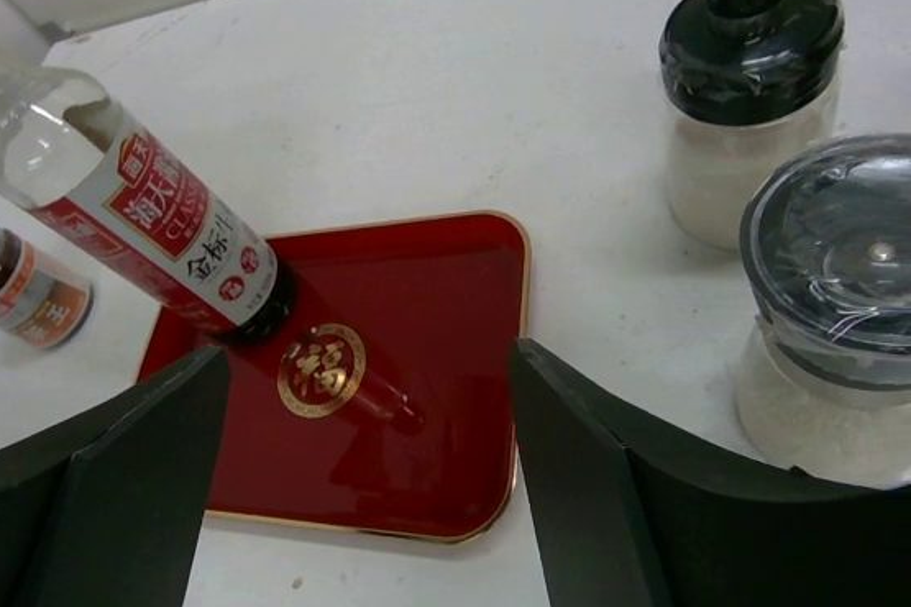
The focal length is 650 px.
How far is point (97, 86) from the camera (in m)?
0.283
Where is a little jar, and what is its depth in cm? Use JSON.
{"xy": [0, 279], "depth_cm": 41.5}
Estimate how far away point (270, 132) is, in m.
0.494
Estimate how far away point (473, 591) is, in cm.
27.2
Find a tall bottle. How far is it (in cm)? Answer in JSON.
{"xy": [132, 210], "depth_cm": 28.8}
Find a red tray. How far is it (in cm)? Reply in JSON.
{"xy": [452, 417], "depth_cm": 31.2}
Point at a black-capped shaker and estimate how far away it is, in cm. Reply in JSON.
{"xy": [747, 71], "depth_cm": 21.5}
